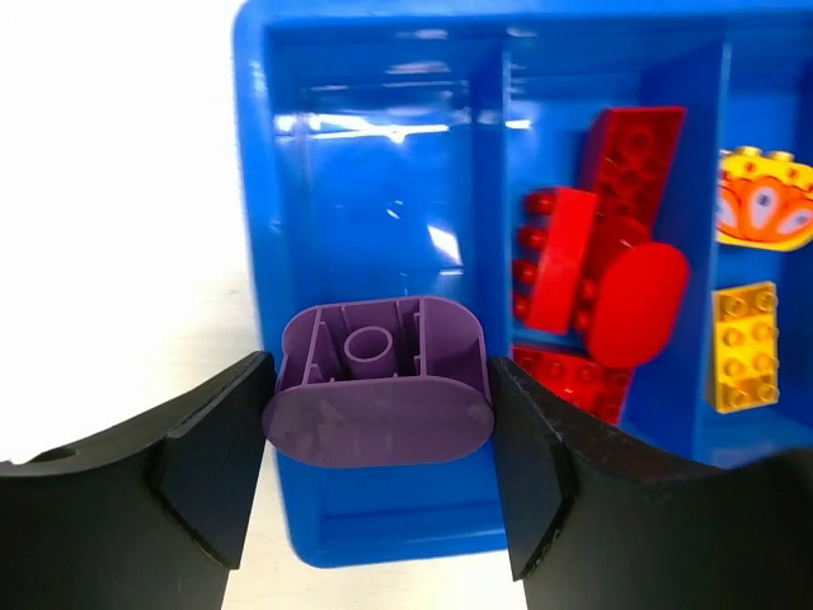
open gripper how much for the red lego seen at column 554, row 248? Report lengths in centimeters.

Maybe 2.8 centimeters.

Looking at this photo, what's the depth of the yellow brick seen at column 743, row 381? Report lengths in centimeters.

Somewhere near 25.0 centimeters.

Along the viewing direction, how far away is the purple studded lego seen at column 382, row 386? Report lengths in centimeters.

Maybe 12.1 centimeters.

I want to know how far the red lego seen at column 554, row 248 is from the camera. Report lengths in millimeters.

Depth: 217 millimeters.

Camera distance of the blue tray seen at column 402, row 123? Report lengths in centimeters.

Its depth is about 23.2 centimeters.

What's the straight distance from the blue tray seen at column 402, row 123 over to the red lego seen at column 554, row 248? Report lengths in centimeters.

That's roughly 9.0 centimeters.

